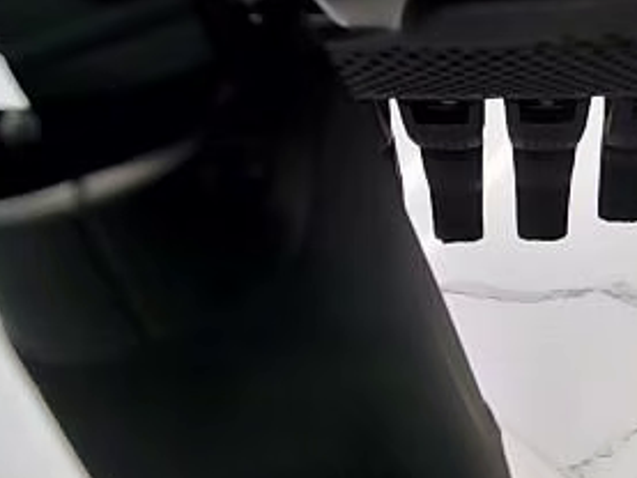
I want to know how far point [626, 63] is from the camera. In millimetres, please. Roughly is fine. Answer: I'd say 68 mm.
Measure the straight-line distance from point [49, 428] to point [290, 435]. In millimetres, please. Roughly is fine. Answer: About 686 mm apart.
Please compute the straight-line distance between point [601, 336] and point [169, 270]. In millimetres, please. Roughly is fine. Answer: About 581 mm apart.
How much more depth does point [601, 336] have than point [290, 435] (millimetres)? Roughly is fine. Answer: By about 510 mm.
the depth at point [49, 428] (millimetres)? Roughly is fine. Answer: I'd say 689 mm.
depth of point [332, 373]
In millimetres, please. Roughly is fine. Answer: 61 mm, roughly.
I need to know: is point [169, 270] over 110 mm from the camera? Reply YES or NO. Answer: NO
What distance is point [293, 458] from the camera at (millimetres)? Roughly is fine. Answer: About 63 mm from the camera.
